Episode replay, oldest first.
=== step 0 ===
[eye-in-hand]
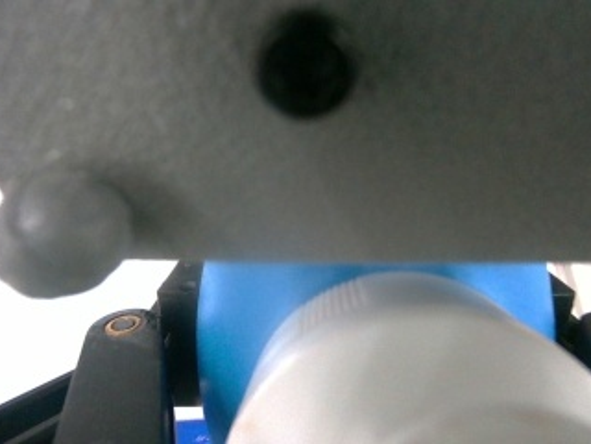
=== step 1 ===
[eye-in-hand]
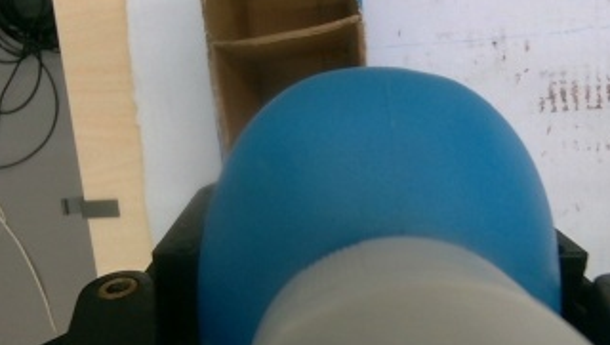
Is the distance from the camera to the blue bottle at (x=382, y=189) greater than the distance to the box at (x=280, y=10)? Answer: No
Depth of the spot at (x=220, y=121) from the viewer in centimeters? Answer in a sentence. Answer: I'd estimate 27.5 cm.
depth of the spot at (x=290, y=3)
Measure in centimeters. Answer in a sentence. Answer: Its depth is about 41.2 cm.
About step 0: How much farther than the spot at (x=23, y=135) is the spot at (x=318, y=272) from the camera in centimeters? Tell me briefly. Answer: By about 2.5 cm.
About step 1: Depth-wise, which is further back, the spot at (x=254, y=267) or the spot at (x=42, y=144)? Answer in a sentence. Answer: The spot at (x=42, y=144) is the more distant one.
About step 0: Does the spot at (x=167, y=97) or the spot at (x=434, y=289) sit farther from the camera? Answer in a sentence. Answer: The spot at (x=434, y=289) sits farther back.
